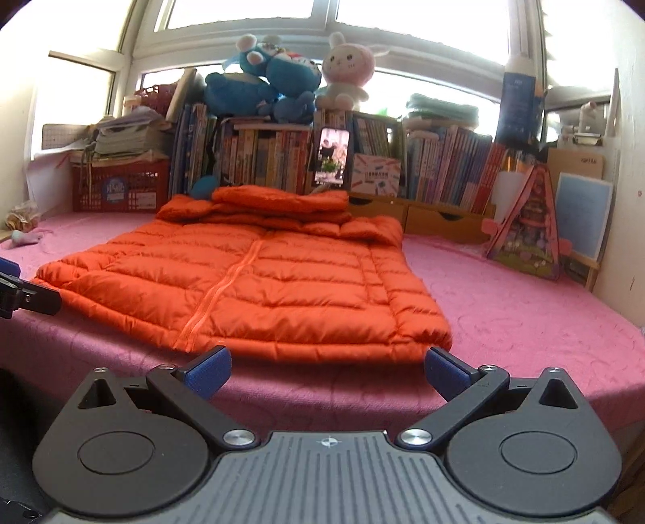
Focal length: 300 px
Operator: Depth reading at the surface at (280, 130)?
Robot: Approx. 68.4 centimeters.
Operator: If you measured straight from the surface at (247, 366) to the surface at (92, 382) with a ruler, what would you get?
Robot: Approx. 13.7 centimeters.
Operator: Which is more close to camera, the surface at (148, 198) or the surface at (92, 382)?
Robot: The surface at (92, 382).
